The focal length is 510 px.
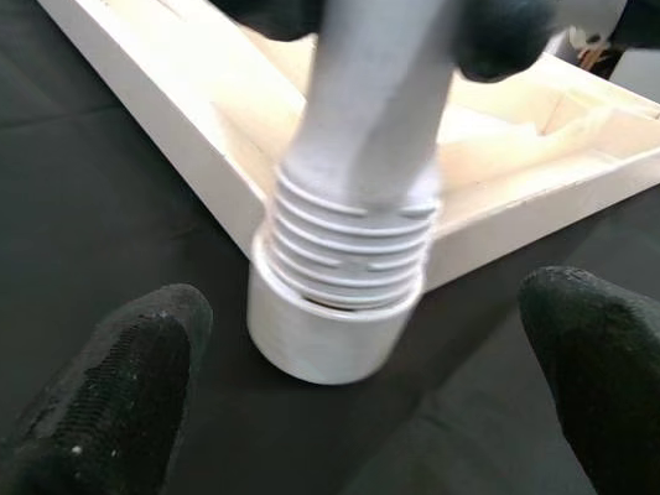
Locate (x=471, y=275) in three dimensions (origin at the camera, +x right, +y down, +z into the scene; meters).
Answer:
(0.070, 0.014, 0.252)

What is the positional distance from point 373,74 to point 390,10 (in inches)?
0.54

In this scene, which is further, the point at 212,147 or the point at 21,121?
the point at 21,121

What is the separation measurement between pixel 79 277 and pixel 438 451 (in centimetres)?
15.0

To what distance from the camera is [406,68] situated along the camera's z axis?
10.8cm

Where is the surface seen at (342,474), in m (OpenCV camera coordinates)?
(0.004, 0.073, 0.163)

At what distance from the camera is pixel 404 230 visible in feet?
0.45

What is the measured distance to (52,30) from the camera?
35.8 centimetres

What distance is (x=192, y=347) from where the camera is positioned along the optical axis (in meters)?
0.09

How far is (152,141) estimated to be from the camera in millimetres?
279

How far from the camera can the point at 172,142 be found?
24.3 cm

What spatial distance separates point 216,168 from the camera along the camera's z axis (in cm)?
21.3

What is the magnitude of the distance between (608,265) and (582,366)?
0.799 ft

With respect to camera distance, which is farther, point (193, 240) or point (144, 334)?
point (193, 240)

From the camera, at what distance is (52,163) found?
0.813 feet

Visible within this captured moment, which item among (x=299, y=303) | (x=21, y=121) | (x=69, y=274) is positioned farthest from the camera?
(x=21, y=121)

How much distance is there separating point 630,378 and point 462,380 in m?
0.14

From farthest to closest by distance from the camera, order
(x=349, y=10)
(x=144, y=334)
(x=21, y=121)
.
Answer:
1. (x=21, y=121)
2. (x=349, y=10)
3. (x=144, y=334)

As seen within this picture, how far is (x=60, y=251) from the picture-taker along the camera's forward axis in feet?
0.68

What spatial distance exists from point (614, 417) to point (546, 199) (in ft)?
0.66

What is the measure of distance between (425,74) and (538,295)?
2.04 inches

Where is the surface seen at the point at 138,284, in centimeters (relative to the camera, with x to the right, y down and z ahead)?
(-7.6, 1.4, 20.2)
